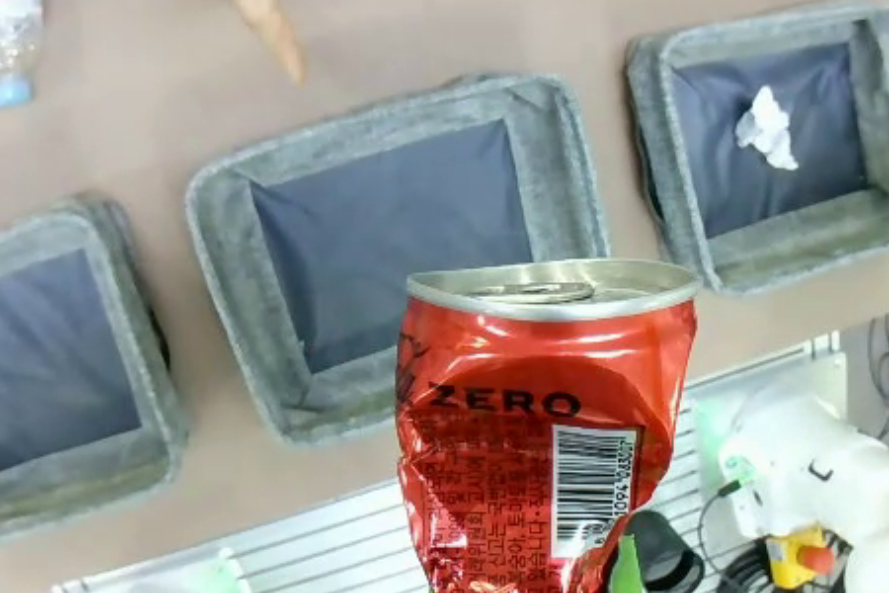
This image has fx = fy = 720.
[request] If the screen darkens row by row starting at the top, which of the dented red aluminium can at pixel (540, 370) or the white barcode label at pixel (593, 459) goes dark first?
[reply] the dented red aluminium can
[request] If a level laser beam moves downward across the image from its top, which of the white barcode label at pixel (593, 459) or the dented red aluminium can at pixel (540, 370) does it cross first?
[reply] the dented red aluminium can
